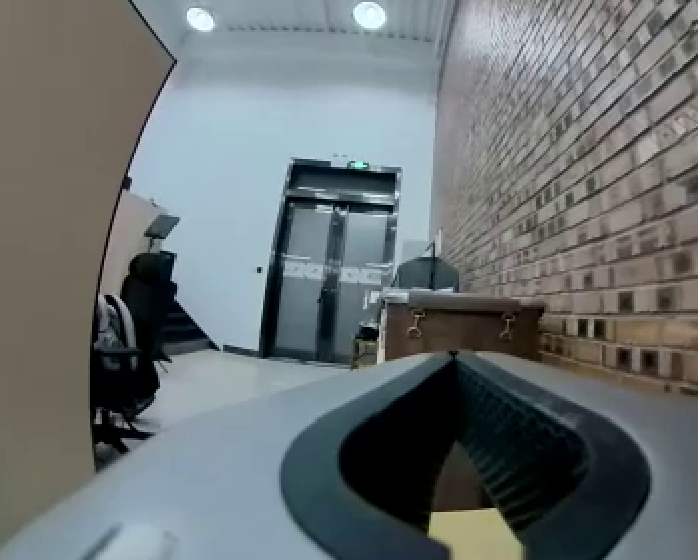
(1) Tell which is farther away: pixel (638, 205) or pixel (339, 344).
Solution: pixel (339, 344)
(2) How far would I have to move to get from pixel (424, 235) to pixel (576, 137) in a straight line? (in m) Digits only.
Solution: 3.97
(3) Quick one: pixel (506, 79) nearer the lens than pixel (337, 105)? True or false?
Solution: true
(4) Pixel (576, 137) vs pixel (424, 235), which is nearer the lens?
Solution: pixel (576, 137)
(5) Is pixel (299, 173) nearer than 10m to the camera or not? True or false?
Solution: true
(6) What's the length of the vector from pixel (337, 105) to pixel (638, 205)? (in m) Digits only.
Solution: 5.27
